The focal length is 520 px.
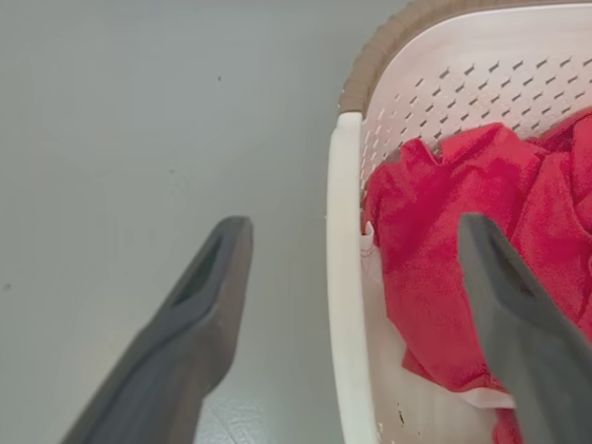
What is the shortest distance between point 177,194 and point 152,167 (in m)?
0.026

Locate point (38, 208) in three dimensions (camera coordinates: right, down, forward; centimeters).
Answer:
(-16.3, -1.0, 35.5)

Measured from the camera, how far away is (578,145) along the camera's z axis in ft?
0.901

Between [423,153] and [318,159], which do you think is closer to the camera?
[423,153]

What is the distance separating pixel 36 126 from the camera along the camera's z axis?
36.6 cm

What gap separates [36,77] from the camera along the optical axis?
1.225 ft

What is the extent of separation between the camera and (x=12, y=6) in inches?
15.15

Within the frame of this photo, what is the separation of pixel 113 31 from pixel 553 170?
0.312 metres

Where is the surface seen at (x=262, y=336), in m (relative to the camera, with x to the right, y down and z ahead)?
(-0.019, 0.072, 0.335)

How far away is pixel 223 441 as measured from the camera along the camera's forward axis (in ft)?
1.059

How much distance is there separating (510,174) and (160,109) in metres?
0.235

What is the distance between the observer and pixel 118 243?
34.9 cm

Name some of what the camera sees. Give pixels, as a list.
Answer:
- handle (343, 339)

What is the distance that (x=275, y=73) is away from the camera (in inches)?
14.58

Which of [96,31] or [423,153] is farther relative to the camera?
[96,31]

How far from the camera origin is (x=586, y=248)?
10.32 inches

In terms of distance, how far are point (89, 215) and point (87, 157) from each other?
0.040m
